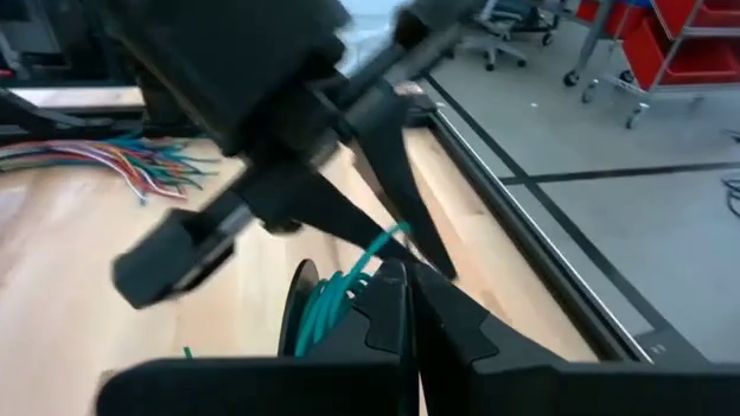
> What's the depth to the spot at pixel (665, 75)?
2.32 meters
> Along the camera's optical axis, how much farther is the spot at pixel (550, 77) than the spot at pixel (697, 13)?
1.01 meters
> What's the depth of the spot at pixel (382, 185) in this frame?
0.16 meters
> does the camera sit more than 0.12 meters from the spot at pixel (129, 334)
yes
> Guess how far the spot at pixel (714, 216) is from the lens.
1.78 meters
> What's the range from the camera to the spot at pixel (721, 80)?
2.43 meters
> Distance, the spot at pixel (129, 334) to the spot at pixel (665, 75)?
2.99 meters
